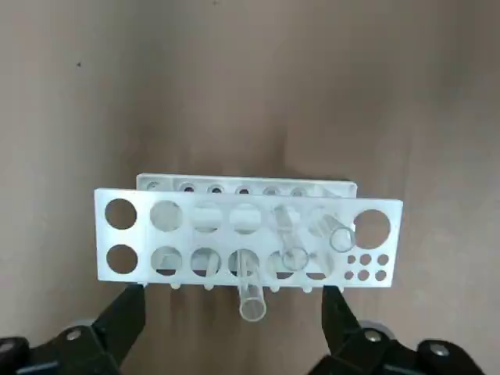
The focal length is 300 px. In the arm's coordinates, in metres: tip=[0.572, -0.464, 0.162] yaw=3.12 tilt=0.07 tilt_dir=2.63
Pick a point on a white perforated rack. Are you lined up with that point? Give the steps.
White perforated rack: pixel (198, 234)
Going straight down, the gripper lands at: (235, 248)
Offset right in the picture ≈ -0.026 m
Offset up in the picture ≈ 0.010 m
Picture right, in the arm's axes = (cos(yaw), sin(yaw)) = (cos(3.12), sin(3.12)) = (-1.000, 0.022)
Picture up, in the arm's axes = (-sin(yaw), cos(yaw)) = (-0.022, -1.000)
Move = offset right × picture right + offset up × picture up = -0.026 × (-1.000, 0.022) + 0.010 × (-0.022, -1.000) = (0.026, -0.011) m
Goal = tip + move = (0.572, -0.464) + (0.026, -0.011) = (0.598, -0.475) m
Distance to move = √(0.026² + (-0.011)²) = 0.028 m
Lined up (within 0.02 m)? 0.028 ≥ 0.02, so no
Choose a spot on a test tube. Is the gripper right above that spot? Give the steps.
Test tube: pixel (247, 277)
Going straight down, the gripper lands at: (235, 248)
Offset right in the picture ≈ 0.007 m
Offset up in the picture ≈ -0.018 m
Picture right, in the arm's axes = (cos(yaw), sin(yaw)) = (cos(3.12), sin(3.12)) = (-1.000, 0.022)
Picture up, in the arm's axes = (-sin(yaw), cos(yaw)) = (-0.022, -1.000)
Move = offset right × picture right + offset up × picture up = 0.007 × (-1.000, 0.022) + (-0.018) × (-0.022, -1.000) = (-0.007, 0.018) m
Goal = tip + move = (0.572, -0.464) + (-0.007, 0.018) = (0.565, -0.446) m
Distance to move = √((-0.007)² + 0.018²) = 0.019 m
Lined up (within 0.02 m)? 0.019 < 0.02, so yes
